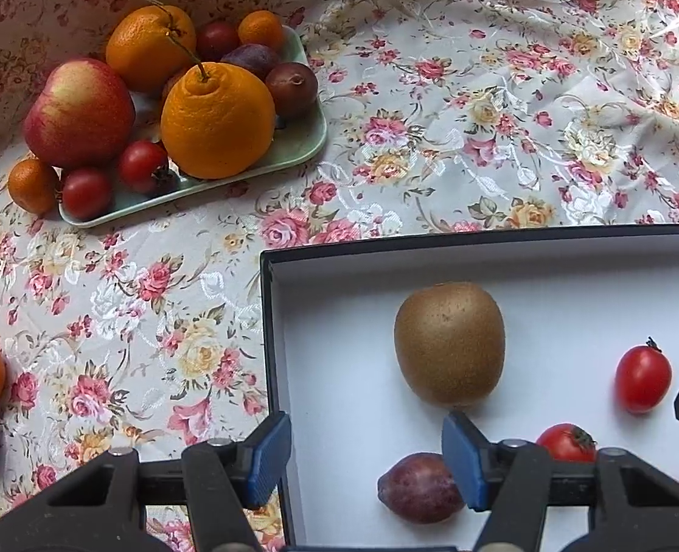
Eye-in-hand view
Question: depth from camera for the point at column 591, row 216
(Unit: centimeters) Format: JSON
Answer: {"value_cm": 25.9}

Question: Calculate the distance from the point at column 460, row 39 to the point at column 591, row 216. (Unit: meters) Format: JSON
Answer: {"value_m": 0.185}

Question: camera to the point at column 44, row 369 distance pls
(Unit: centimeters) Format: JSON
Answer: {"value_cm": 23.3}

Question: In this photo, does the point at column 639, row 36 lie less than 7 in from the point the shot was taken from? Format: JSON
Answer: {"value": false}

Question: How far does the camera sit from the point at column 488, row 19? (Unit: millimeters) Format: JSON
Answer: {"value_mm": 332}

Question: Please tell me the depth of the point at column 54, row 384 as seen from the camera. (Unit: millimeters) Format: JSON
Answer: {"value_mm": 229}

